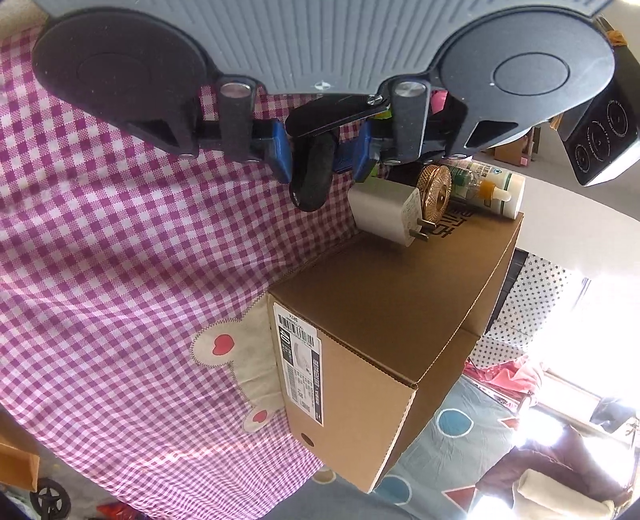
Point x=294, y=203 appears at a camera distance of 0.16 metres.
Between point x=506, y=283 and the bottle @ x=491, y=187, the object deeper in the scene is point x=506, y=283.
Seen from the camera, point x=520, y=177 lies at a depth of 0.26 metres.
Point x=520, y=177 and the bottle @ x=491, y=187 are 0.05 metres apart.
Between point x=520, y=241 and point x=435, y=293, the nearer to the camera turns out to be point x=435, y=293.
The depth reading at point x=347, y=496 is 1.00 metres.
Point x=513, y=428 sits 1.19 metres from the camera.
